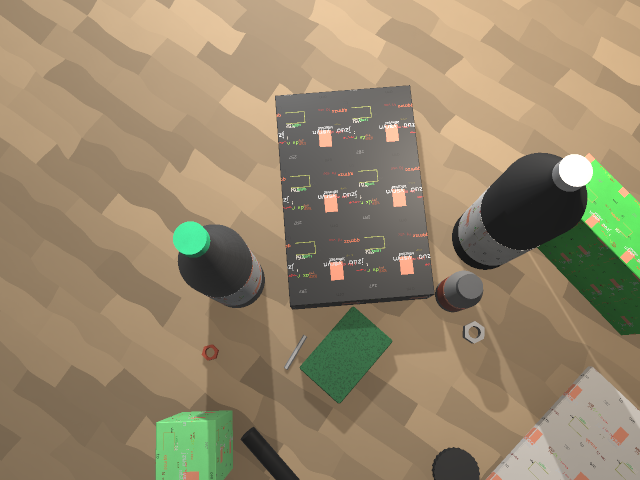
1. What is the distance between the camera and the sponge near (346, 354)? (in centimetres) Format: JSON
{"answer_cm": 77.7}
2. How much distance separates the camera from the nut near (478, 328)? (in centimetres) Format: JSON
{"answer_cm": 80.3}
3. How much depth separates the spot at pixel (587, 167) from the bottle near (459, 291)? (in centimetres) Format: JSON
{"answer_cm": 18.6}
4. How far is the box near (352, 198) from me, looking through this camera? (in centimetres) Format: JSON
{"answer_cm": 78.9}
